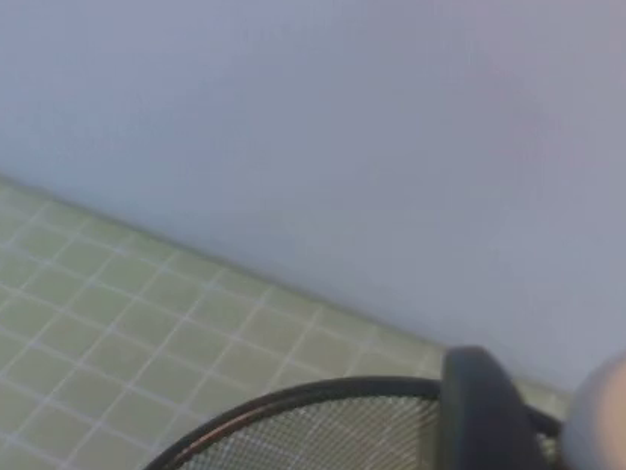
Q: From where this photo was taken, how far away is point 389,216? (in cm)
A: 65.1 cm
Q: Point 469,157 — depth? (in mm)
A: 581 mm
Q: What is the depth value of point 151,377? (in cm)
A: 77.7 cm
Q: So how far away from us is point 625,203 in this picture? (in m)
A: 0.542 m
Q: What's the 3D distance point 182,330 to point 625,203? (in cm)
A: 41.6 cm
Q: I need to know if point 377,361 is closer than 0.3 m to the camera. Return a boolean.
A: false
